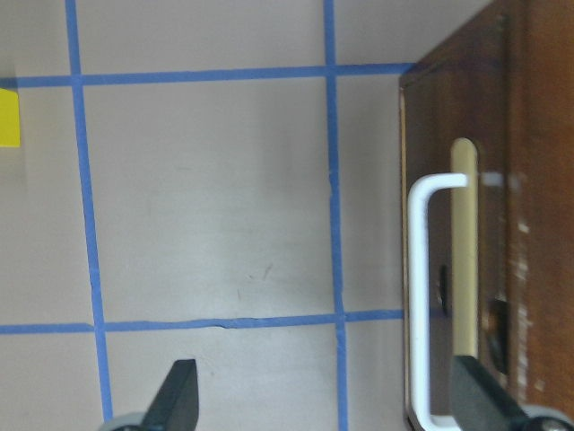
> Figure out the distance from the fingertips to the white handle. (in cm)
13.5 centimeters
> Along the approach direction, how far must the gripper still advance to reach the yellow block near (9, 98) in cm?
23.9 centimeters
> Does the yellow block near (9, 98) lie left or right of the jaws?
left
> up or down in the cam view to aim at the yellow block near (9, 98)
up
